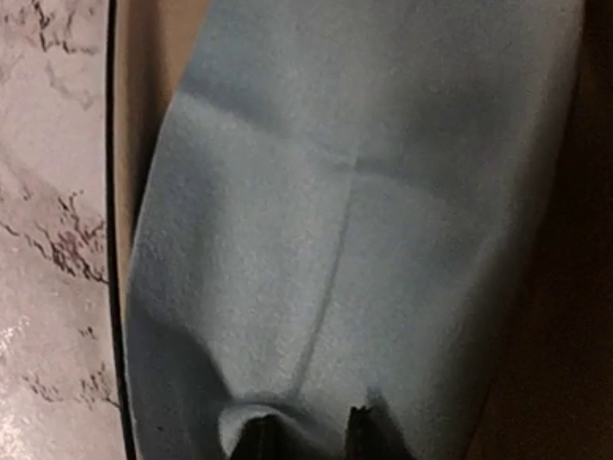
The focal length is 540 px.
The distance separating the blue cloth at (349, 203) and the spot at pixel (338, 162) is roughly eight millimetres.
The distance separating the spot at pixel (67, 378) and the spot at pixel (515, 367) is roughly ninety-one millimetres.
The distance separating the spot at pixel (452, 67) and the spot at pixel (182, 141) is roughly fifty-six millimetres.
The distance separating the spot at pixel (218, 162) and the spot at pixel (172, 78) is roughly twenty millimetres.
The camera is separated from the blue cloth at (349, 203) by one hundred four millimetres.
The depth of the spot at pixel (67, 378) is ninety-eight millimetres.
Along the camera's viewing axis, the spot at pixel (452, 67) is one hundred three millimetres out.
Judging by eye, the spot at pixel (218, 162) is one hundred three millimetres from the camera.
